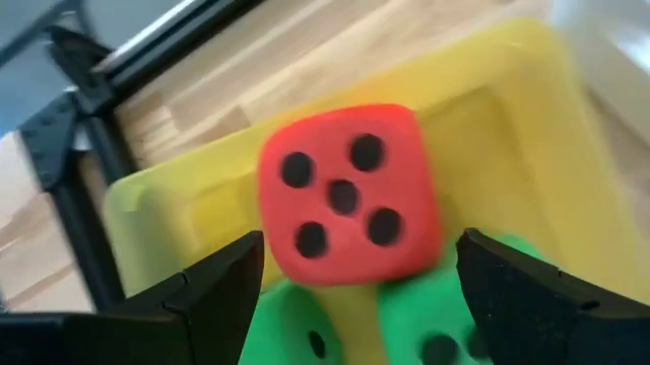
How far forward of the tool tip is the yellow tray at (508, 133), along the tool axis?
11 centimetres.

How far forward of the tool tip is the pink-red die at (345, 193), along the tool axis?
4 centimetres.

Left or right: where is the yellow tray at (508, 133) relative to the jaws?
Right.

